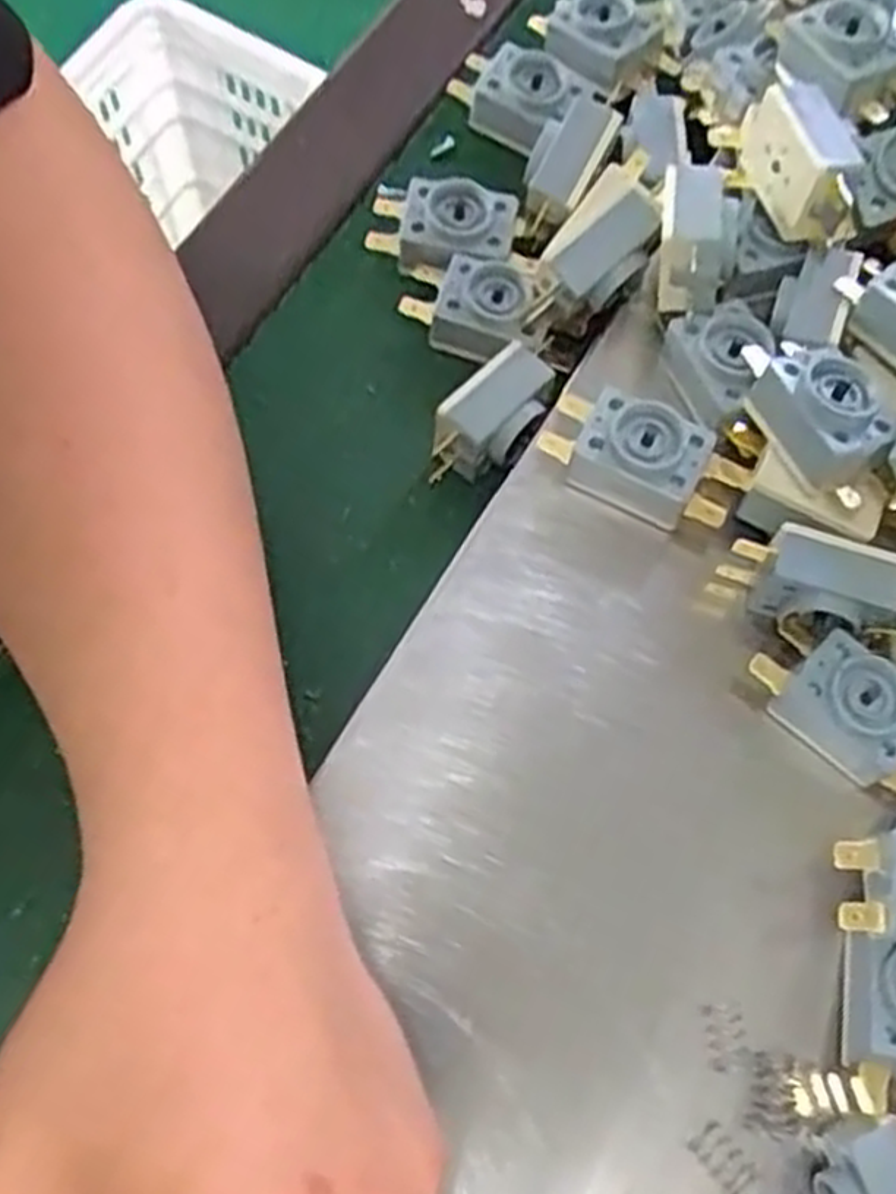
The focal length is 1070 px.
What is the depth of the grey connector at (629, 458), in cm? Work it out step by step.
Opposite edges: (558, 399), (745, 492)
True size ≈ 6.1 cm
Apparent size = sqrt((745 - 558)^2 + (492 - 399)^2) = 209 px
Depth = focal length * true size / apparent size = 1070 * 6.1 / 209 = 31.2 cm
